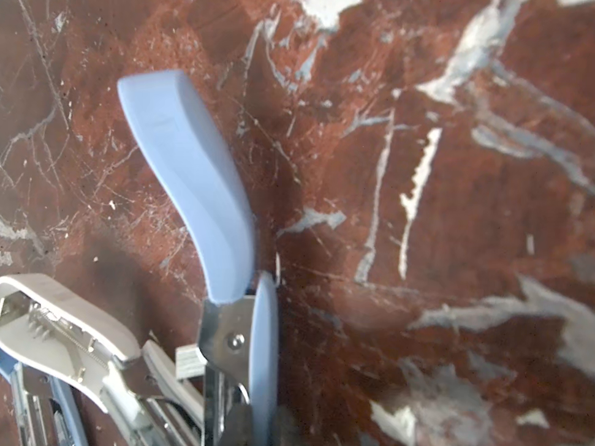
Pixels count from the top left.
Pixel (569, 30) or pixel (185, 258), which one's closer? Pixel (569, 30)
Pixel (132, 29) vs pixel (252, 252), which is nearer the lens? Pixel (252, 252)
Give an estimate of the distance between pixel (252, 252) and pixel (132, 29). 0.12 meters
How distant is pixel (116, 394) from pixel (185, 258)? 0.04 meters
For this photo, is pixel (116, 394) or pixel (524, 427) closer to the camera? Pixel (524, 427)
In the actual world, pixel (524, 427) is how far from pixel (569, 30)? 0.07 meters
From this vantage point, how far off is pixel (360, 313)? 0.10 meters
